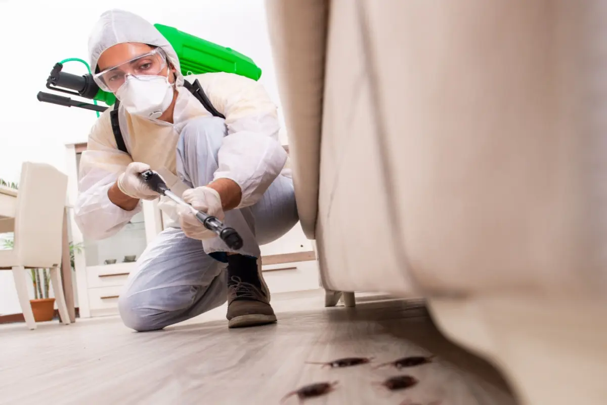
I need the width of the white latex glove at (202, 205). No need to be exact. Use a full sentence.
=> Edge to edge, the white latex glove at (202, 205) spans 0.1 m.
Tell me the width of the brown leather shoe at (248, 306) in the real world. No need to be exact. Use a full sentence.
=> Side to side, the width of the brown leather shoe at (248, 306) is about 0.1 m.
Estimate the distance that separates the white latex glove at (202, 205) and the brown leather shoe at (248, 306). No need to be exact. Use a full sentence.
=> The real-world distance between the white latex glove at (202, 205) and the brown leather shoe at (248, 306) is approximately 0.3 m.
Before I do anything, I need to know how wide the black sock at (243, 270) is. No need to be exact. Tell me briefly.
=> The black sock at (243, 270) is roughly 0.1 m across.
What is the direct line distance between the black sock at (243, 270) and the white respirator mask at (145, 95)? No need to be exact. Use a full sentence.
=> In the real scene, the black sock at (243, 270) and the white respirator mask at (145, 95) are separated by 0.5 m, point to point.
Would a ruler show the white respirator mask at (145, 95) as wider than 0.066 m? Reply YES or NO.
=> YES
